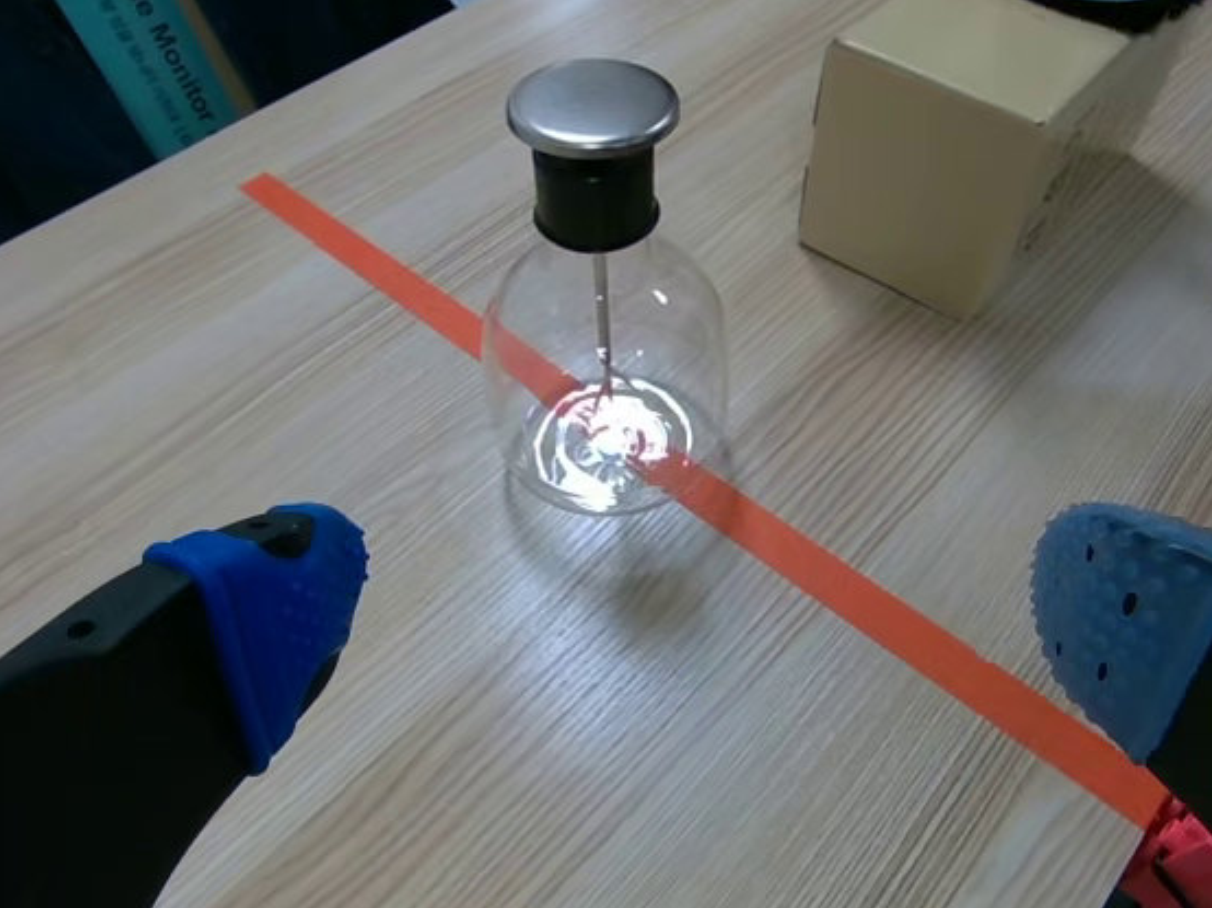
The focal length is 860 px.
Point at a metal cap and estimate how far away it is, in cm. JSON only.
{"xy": [593, 106], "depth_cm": 24.0}
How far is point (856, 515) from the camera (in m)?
0.34
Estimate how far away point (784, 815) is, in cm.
27.6
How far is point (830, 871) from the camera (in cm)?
26.5
